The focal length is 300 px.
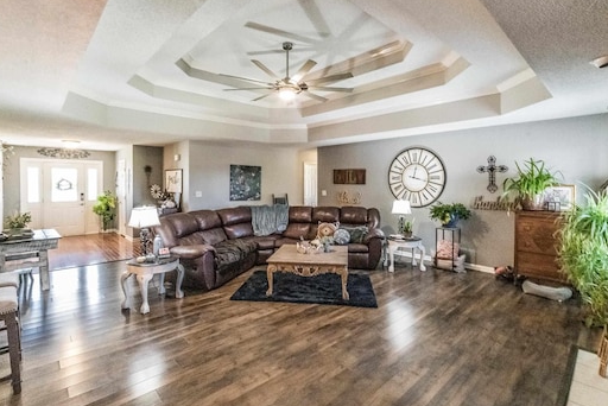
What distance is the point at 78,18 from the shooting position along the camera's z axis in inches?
66.5

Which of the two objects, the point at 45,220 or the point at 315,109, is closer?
the point at 315,109

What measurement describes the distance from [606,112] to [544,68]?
2.43 meters

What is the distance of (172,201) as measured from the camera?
6.92 metres

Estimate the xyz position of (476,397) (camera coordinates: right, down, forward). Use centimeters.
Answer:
(119, 133, 214)

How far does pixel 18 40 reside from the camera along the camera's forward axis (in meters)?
1.94

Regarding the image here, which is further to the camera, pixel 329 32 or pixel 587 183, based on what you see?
pixel 587 183

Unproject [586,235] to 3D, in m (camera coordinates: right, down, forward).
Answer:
(2.97, 0.33, 3.20)

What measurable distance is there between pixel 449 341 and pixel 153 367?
8.44 feet

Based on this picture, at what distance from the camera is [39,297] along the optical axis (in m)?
3.90

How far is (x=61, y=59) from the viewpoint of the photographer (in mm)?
2251

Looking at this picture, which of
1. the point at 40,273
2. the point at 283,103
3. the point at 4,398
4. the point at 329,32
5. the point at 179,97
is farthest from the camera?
the point at 283,103

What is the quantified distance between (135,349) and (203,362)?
0.68 metres

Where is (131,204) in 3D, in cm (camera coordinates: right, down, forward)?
(-419, 2, 743)

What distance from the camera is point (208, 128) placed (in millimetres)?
5864

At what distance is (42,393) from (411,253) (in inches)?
211

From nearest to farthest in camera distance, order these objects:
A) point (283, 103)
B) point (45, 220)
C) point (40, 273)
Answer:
point (40, 273) < point (283, 103) < point (45, 220)

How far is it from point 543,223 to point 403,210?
6.47 feet

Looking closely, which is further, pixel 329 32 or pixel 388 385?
pixel 329 32

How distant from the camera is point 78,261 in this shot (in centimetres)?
564

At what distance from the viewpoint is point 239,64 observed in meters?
3.98

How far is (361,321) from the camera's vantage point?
330cm

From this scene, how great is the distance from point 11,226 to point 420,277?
6.25 meters
